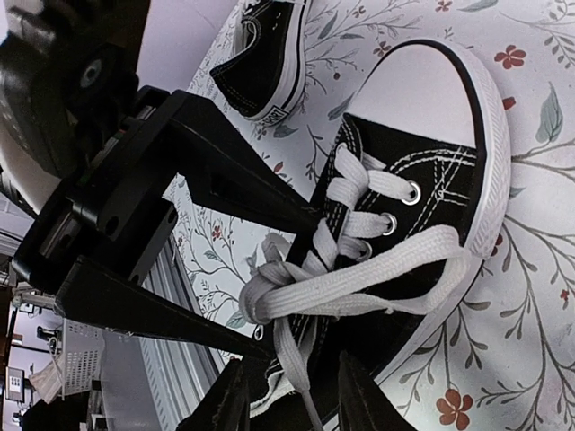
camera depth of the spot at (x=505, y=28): 12 centimetres
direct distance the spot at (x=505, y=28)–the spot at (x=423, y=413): 20 centimetres
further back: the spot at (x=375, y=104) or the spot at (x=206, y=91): The spot at (x=206, y=91)
